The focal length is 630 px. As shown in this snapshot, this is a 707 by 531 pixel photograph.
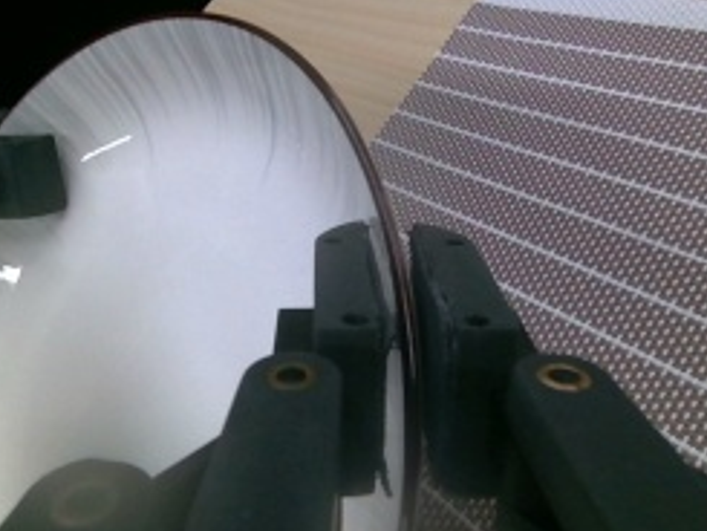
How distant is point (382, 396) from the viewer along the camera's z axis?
78mm

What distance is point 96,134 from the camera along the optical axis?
0.176 m

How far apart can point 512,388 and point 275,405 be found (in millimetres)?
27

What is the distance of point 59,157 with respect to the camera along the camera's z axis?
181mm

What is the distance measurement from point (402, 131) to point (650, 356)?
0.106m

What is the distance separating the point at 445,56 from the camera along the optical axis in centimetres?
21.4

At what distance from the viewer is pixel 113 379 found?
179 mm

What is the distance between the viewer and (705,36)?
16.7cm

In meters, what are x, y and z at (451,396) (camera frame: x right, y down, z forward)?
(0.012, 0.016, 0.078)

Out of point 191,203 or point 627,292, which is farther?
point 191,203

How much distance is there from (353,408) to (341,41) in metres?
0.203

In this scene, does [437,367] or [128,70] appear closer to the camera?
[437,367]

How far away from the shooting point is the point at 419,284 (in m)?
0.093

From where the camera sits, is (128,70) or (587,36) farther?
(587,36)

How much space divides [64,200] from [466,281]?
0.455 ft

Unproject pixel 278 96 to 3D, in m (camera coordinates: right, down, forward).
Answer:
(-0.017, -0.039, 0.142)

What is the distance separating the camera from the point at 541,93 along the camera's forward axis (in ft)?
0.609
